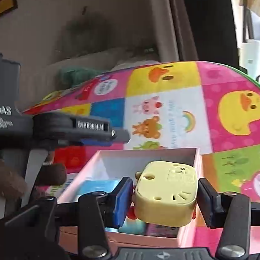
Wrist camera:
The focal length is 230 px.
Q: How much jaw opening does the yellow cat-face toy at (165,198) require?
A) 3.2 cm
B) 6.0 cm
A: A
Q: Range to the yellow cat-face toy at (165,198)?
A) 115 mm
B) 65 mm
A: A
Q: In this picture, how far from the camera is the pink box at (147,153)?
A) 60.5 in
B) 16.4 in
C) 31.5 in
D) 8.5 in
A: B
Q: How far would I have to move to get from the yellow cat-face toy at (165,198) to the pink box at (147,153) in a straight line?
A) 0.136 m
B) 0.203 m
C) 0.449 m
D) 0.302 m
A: D
